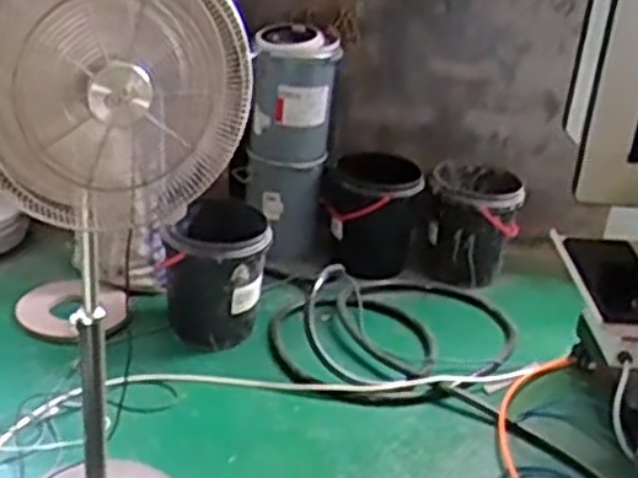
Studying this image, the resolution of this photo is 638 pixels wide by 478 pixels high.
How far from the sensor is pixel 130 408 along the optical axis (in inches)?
98.70

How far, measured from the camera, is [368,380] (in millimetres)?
2947

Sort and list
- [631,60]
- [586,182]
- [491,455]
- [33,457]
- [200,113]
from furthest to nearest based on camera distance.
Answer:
1. [491,455]
2. [33,457]
3. [200,113]
4. [586,182]
5. [631,60]

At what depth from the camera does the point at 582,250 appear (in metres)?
1.073

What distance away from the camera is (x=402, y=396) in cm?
286.1

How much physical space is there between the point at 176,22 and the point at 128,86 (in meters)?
0.160

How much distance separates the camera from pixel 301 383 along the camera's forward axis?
9.502 ft

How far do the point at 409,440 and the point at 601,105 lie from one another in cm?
178.7

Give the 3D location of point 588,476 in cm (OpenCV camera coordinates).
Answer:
(82.7, 73.0, 271.7)

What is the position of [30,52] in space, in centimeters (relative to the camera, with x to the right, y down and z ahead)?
(-46.1, -29.8, 140.2)

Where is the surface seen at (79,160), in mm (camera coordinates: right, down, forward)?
(-417, -137, 1526)

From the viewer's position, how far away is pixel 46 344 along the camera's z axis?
110.20 inches

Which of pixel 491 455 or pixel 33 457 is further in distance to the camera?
pixel 491 455

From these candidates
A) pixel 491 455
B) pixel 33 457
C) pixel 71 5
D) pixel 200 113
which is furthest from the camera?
pixel 491 455

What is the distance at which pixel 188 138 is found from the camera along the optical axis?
1.604 m

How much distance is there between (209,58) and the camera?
1.564 m

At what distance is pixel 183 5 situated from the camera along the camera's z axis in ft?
4.997

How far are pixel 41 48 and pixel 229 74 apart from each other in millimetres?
333

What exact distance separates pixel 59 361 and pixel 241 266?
64.8cm

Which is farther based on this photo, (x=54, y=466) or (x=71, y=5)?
(x=54, y=466)

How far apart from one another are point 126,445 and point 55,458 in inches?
7.52

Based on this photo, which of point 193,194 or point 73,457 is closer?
point 193,194

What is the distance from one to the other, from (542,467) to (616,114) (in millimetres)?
1854
